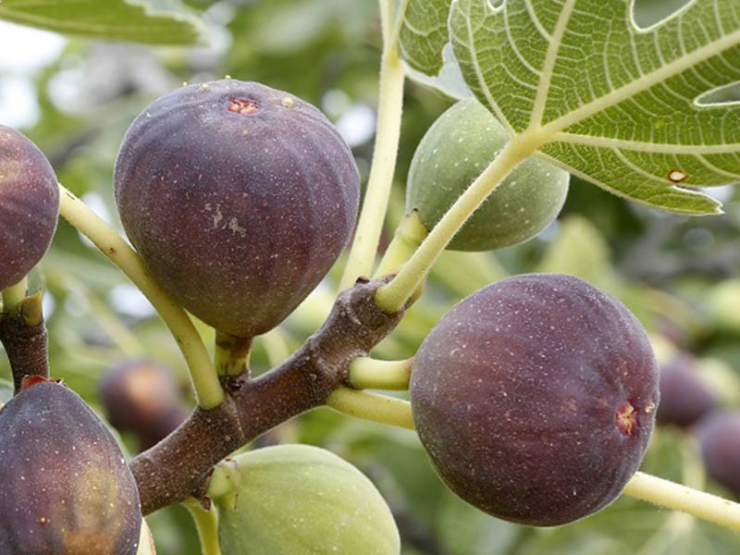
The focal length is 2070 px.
Input: Is the breadth of the fig tree branch at 262,401 smaller than 3 cm? Format: JSON
Output: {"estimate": true}
Input: Is the breadth of the green fig at 462,168 smaller than 7.9 cm? Format: JSON
Output: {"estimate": true}
Input: Is the breadth of the purple fig at 236,200 smaller than 2.3 cm? Format: JSON
Output: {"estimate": false}
